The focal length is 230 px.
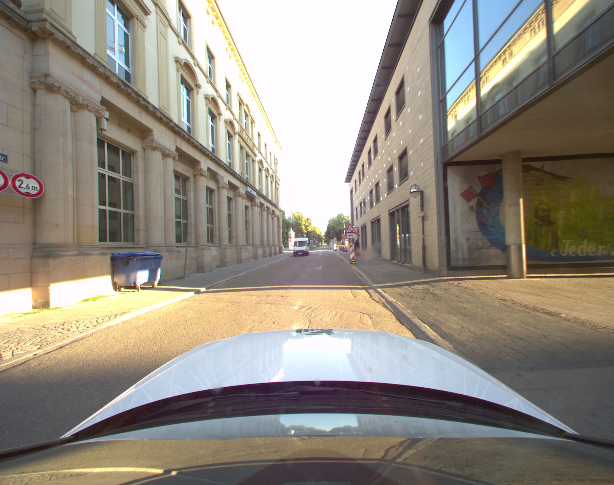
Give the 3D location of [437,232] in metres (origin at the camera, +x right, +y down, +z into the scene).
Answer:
(4.76, -0.32, 8.64)

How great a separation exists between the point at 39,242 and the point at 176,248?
4809mm

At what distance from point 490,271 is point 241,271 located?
40.4 feet

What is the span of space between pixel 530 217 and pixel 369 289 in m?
6.51

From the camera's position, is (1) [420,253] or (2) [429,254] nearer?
(2) [429,254]

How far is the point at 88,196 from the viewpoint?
22.6ft

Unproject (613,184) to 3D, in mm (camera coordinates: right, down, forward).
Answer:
(10775, -1987, 8202)

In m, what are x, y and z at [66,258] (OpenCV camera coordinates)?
(-6.57, 0.47, 6.17)

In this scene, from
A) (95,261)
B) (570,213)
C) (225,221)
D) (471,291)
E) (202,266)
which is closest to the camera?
(471,291)

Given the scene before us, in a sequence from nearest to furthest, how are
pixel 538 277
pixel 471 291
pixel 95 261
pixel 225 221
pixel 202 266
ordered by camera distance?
pixel 471 291
pixel 95 261
pixel 538 277
pixel 202 266
pixel 225 221

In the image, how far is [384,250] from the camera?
1659 cm

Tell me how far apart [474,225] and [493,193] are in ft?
4.32

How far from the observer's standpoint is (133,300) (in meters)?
6.76

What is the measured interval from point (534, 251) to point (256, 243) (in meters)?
20.8

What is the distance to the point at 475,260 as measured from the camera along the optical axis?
27.7 ft

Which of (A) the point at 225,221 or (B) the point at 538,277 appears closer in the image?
(B) the point at 538,277

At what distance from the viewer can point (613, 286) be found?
6.03 meters

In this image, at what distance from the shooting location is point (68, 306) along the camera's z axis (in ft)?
19.8

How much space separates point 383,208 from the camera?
53.8ft

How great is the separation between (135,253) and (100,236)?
1081 millimetres

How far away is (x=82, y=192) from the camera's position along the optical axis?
6.80 meters

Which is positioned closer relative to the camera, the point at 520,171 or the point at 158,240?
the point at 520,171

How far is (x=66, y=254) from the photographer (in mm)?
6196
